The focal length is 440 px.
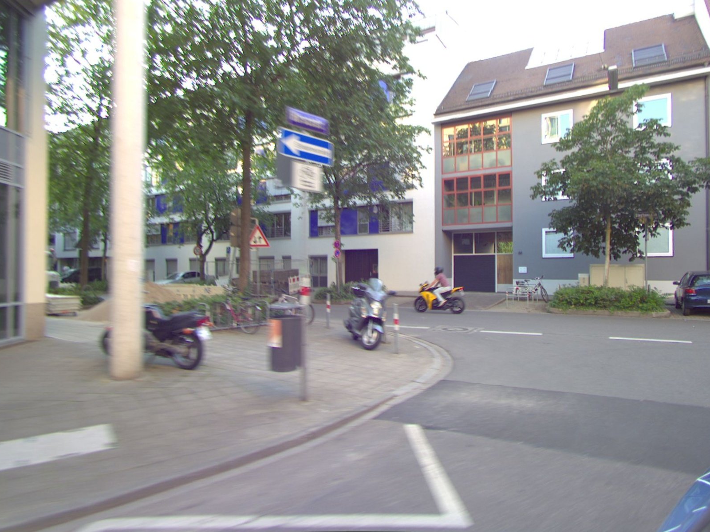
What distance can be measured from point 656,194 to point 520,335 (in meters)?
10.3

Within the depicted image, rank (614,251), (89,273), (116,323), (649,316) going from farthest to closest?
(89,273) > (614,251) > (649,316) > (116,323)

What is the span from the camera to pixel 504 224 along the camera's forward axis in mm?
24664

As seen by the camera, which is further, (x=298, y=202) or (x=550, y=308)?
(x=298, y=202)

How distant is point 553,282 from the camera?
22.7 m

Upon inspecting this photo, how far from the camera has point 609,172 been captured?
47.3 feet

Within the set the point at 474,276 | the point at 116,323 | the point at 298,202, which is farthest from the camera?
the point at 298,202

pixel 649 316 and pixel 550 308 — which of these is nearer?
pixel 649 316

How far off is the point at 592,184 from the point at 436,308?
7078 mm

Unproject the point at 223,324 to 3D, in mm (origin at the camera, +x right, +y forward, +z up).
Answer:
(-3320, 11177, -1416)

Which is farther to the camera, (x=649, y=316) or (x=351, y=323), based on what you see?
(x=649, y=316)

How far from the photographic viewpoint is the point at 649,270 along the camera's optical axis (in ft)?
67.4

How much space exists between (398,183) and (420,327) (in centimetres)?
1379

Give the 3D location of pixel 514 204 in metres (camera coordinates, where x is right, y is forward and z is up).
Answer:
(8.62, 23.77, 3.22)

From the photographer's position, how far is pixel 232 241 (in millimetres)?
14551

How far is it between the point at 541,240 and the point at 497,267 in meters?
3.50

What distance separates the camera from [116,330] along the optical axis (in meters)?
6.01

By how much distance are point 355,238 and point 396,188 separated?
21.7 feet

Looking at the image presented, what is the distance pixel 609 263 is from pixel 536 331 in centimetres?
1040

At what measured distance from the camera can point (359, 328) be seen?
30.0 feet

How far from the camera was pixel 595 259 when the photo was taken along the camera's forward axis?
21697mm

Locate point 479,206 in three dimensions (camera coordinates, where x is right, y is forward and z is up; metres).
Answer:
(7.02, 24.77, 3.22)

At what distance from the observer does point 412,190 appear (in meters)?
26.8
